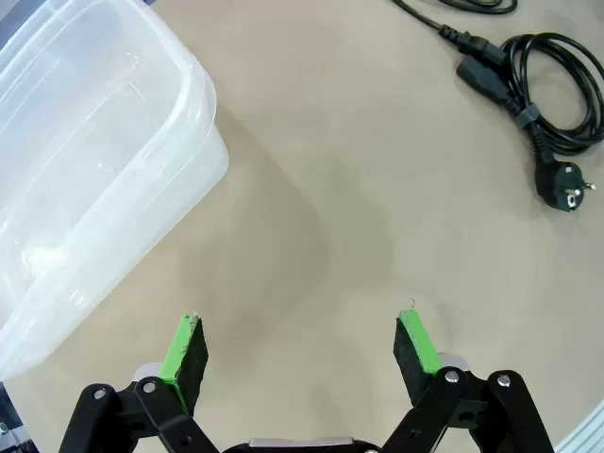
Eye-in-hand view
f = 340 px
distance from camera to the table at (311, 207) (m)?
0.248m
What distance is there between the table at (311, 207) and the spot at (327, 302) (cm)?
6.9cm
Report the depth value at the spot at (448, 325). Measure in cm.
22.7cm
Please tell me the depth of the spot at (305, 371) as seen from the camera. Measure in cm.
23.6cm
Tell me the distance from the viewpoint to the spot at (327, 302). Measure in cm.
23.9cm
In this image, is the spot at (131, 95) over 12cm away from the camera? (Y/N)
Y
